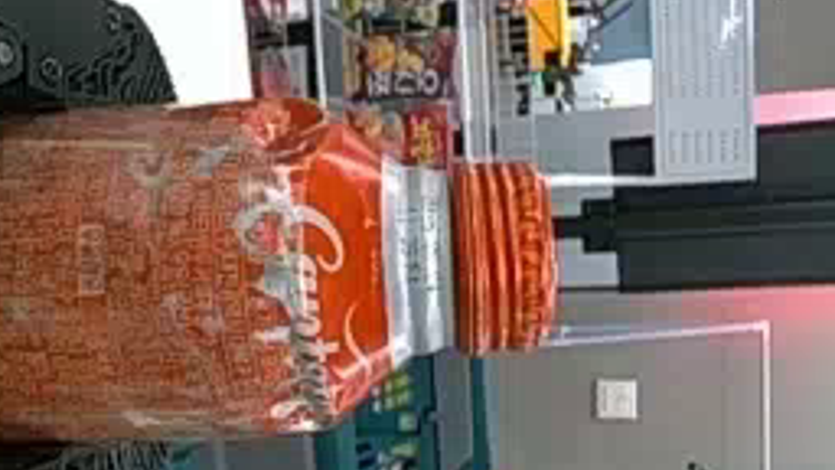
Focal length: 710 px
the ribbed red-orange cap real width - 19 millimetres.
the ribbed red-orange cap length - 36 millimetres.
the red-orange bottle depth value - 115 millimetres.
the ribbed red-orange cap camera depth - 130 millimetres.
